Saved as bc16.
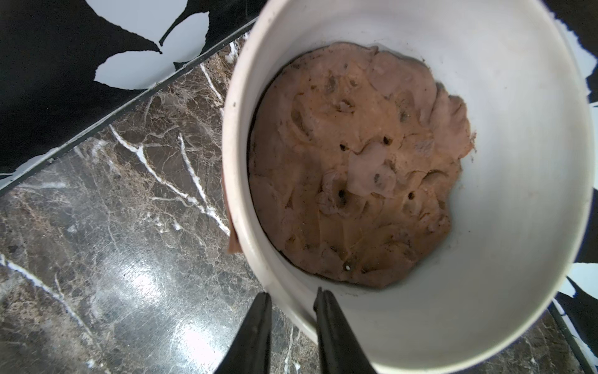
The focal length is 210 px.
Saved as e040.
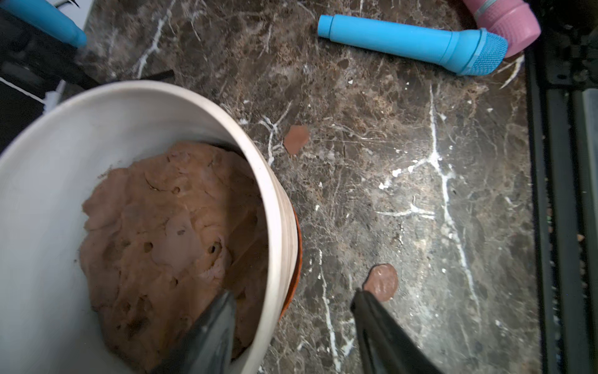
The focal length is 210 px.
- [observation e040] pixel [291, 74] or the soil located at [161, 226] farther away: pixel [291, 74]
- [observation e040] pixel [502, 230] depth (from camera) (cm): 25.2
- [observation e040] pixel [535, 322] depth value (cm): 23.2
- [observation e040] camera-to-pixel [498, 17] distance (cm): 26.4
